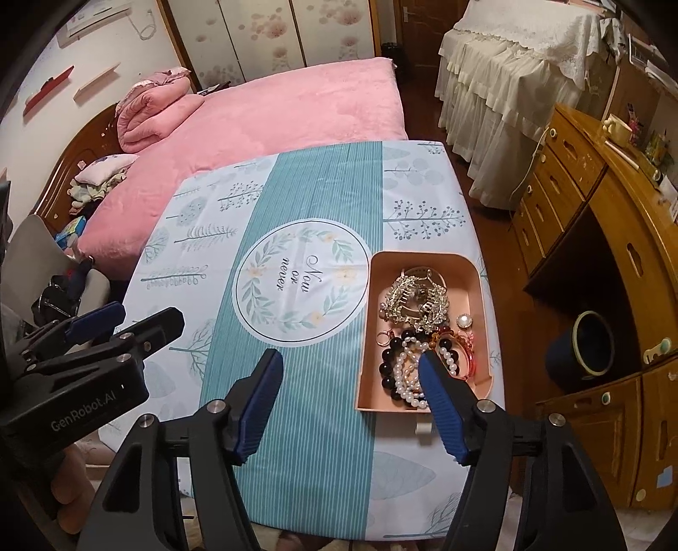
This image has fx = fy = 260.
Query: Tell me how far it is between the spot at pixel (150, 385) and the pink tray at (423, 257). Give it in centimetres. Answer in JSON.
Result: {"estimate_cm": 44.0}
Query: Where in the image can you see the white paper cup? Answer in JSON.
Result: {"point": null}
